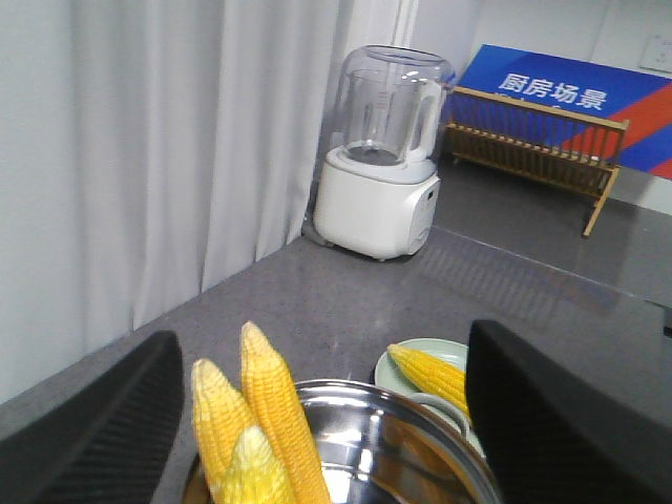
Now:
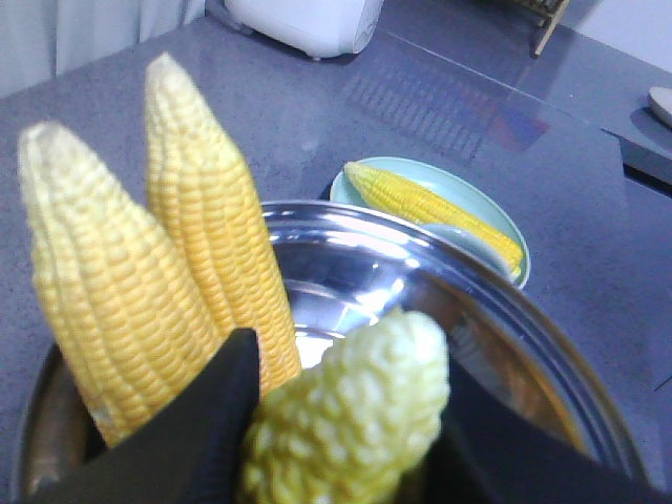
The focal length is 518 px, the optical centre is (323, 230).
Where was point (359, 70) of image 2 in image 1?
[418, 266]
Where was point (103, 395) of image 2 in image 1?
[216, 476]
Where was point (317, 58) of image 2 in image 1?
[382, 259]
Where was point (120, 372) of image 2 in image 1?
[223, 464]
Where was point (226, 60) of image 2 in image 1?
[313, 268]
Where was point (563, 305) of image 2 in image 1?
hidden
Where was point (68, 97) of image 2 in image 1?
[209, 306]
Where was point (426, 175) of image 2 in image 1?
[457, 351]
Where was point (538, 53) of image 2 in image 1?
[586, 234]
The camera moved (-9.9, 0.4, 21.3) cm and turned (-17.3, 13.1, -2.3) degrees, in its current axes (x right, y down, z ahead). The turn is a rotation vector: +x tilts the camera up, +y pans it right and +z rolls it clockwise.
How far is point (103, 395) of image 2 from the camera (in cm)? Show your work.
Match in image 1: (216, 476)
Lens distortion: small
Without the rotation = (216, 476) rotated by (17.3, -13.1, 2.3) degrees = (93, 308)
Disparity in y = 308 - 395 = -87 px
Pixels from centre = 308 - 230 = 78 px
Depth = (focal length * move down - pixels from centre * move ahead) / disparity = (518 * 0.4 - 78 * 21.3) / (-87) = (207.2 - 1661.4) / (-87) = -1454.2 / (-87) = 16.7 cm
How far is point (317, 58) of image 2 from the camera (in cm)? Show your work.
Match in image 1: (382, 259)
Lens distortion: small
Without the rotation = (382, 259) rotated by (17.3, -13.1, 2.3) degrees = (264, 99)
Disparity in x = 264 - 317 = -53 px
Pixels from centre = 264 - 323 = -59 px
Depth = (focal length * move right - pixels from centre * move ahead) / disparity = (518 * (-9.9) - (-59) * 21.3) / (-53) = (-5128.2 - (-1256.7)) / (-53) = -3871.5 / (-53) = 73.0 cm
